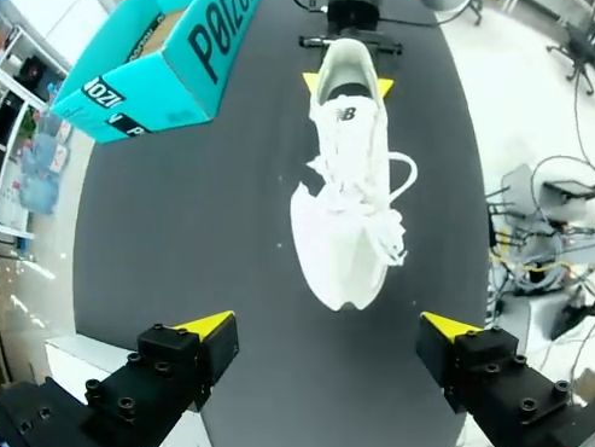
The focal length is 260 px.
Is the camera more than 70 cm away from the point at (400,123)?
no
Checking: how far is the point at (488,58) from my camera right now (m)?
The depth is 1.125 m.
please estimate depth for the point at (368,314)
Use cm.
Somewhere near 27.8 cm.
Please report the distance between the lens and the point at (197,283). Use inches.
I'd estimate 12.3 in.
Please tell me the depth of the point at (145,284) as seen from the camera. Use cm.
32.2 cm.
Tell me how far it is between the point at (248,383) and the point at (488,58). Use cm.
Just about 211.8 cm.
